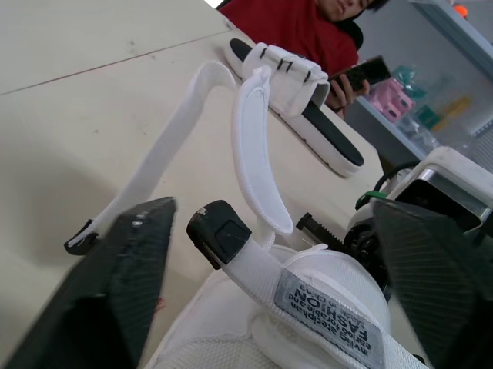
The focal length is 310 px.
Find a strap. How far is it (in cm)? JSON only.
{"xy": [298, 80], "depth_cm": 39.6}
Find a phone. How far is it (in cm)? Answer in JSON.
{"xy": [358, 73], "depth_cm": 77.7}
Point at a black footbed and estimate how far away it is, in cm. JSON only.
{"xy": [312, 113], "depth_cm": 43.0}
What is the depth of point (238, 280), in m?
0.092
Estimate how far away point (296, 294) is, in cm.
9.3
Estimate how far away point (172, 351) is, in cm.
10.4
